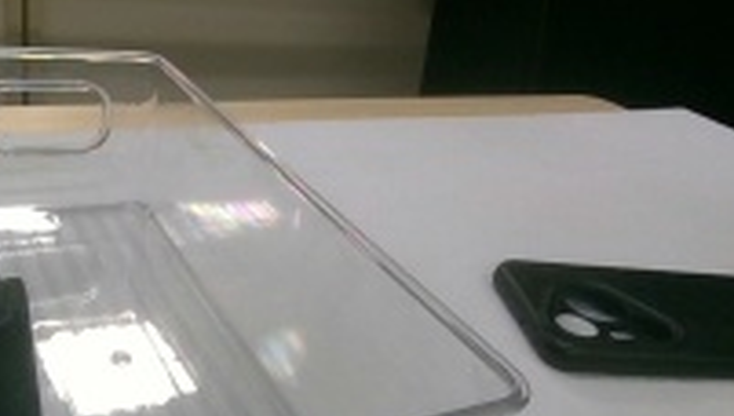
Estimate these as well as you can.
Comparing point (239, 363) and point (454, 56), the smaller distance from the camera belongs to point (239, 363).
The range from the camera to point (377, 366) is 21 cm.
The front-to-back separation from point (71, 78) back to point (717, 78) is 96 cm.
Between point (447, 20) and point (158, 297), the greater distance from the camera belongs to point (447, 20).
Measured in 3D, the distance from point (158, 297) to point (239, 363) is 5 cm.
